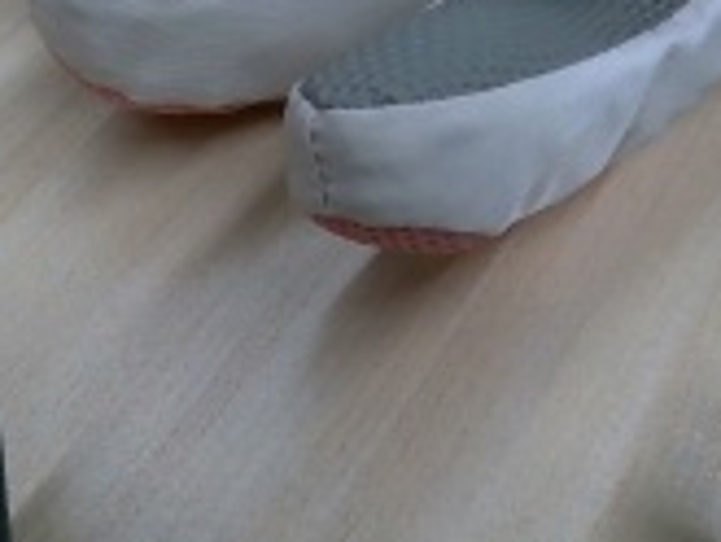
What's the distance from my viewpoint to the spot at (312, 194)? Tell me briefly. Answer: Depth: 10.0 cm.
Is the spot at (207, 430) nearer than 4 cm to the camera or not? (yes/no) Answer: No
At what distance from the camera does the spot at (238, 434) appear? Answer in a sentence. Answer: I'd say 11.0 cm.
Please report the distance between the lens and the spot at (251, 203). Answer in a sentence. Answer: I'd say 12.9 cm.
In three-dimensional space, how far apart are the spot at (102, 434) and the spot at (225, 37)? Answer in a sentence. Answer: It's about 4.9 cm.
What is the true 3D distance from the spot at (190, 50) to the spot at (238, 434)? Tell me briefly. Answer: Looks like 4.5 cm.
